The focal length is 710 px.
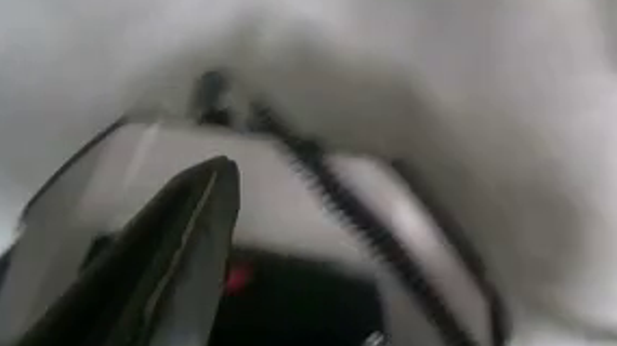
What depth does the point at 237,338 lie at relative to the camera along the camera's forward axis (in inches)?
23.82

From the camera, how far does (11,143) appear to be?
102.2 centimetres

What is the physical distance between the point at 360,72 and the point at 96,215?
0.343 m

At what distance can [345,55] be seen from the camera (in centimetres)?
85.5

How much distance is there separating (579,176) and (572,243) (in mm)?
78

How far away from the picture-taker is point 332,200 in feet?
1.950

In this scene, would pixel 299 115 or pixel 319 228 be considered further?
pixel 299 115

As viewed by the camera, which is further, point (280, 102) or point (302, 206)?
point (280, 102)

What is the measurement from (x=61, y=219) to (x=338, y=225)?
0.250 m

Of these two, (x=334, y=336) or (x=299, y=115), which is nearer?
(x=334, y=336)

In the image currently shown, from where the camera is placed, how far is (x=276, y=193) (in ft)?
2.043

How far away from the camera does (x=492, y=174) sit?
0.797 metres

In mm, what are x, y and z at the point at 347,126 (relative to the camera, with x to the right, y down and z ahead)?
(49, -55, 855)

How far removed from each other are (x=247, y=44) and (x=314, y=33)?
85 mm

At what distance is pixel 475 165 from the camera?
2.635ft

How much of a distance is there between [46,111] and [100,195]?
14.94 inches

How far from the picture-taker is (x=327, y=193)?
0.596 metres

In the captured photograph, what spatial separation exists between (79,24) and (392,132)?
16.87 inches

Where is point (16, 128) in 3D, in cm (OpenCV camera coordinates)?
(-36.8, -5.6, 101.8)

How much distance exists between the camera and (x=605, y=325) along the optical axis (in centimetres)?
76.3

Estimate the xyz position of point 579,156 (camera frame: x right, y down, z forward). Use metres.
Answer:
(0.305, -0.019, 0.763)
